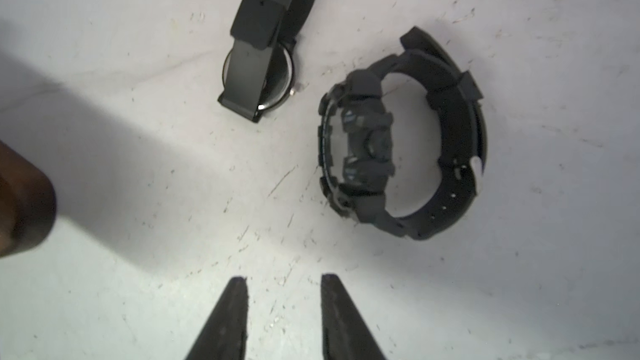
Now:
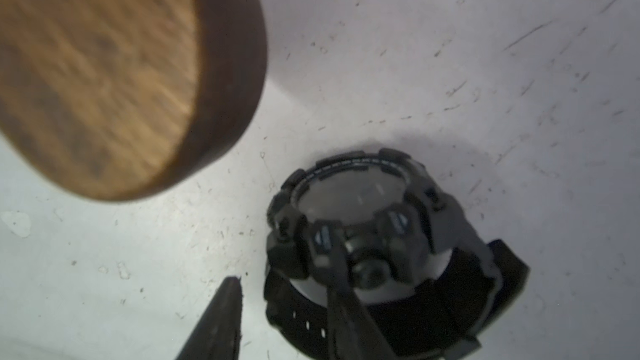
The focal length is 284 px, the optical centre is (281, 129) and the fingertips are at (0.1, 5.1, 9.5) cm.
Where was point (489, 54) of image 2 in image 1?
[259, 202]
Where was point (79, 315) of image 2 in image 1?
out of view
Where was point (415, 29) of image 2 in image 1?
[207, 195]
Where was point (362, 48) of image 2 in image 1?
[175, 218]
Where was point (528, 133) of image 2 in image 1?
[299, 255]
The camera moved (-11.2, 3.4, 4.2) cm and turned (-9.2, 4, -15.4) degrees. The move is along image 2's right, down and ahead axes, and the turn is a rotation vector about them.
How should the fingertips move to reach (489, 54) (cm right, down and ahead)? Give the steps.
Same point in image 1: (259, 202)
Lens distortion: small
Without the rotation = (259, 202) rotated by (9.2, -4, 15.4) degrees = (228, 145)
Shift in x = 228 − 489 = -261 px
Pixels from centre = 228 − 281 = -53 px
Depth = (focal length × move right − pixels from centre × move ahead) ÷ shift = (284 × (-11.2) − (-53) × 4.2) ÷ (-261) = (-3180.8 − (-222.6)) ÷ (-261) = -2958.2 ÷ (-261) = 11.3 cm
Right of the camera ≈ 8.3 cm
Down from the camera ≈ -2.8 cm
Offset = (right, down, depth) − fingertips = (8.3, -2.8, 11.3) − (0.1, 5.1, 9.5) = (8.2, -7.9, 1.8) cm
Would closing now pinch that exact spot? no
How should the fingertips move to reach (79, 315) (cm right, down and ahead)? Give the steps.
Same point in image 1: out of view, so can't triangulate
Depth by eye ≈ 13.1 cm
Right of the camera ≈ -9.3 cm
Down from the camera ≈ 8.0 cm
Offset = (right, down, depth) − fingertips = (-9.3, 8.0, 13.1) − (0.1, 5.1, 9.5) = (-9.4, 2.9, 3.6) cm
Would closing now pinch that exact spot? no
